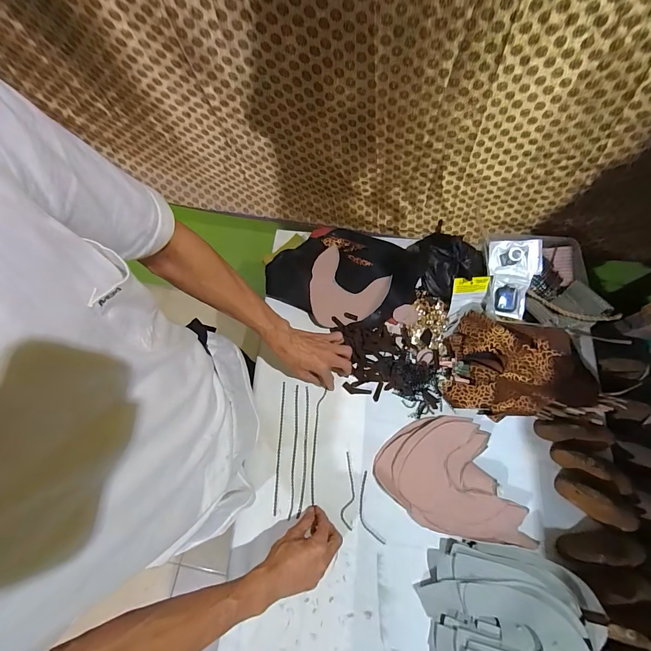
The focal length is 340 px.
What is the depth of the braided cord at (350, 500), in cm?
61.1
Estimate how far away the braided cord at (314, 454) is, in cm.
63.8
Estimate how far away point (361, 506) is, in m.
0.598
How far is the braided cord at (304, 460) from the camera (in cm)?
63.0
